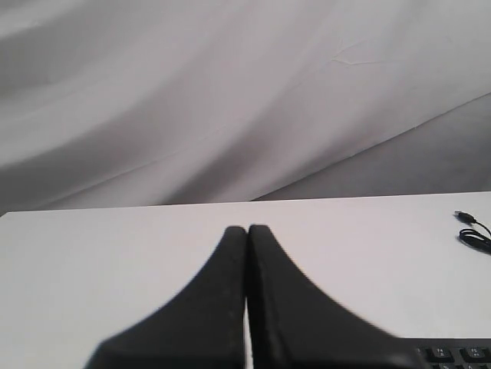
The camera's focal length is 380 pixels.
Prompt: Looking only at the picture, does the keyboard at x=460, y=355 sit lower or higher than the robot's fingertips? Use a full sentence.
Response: In the picture, the keyboard at x=460, y=355 appears lower than the robot's fingertips.

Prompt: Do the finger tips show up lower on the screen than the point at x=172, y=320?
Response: No.

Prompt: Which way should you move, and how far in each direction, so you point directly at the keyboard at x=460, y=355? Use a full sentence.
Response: Relative to where the gripper currently aims, the keyboard at x=460, y=355 lies 13.2 centimeters to the right and 11.9 centimeters down.

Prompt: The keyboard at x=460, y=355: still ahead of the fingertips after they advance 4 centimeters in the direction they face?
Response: Yes.

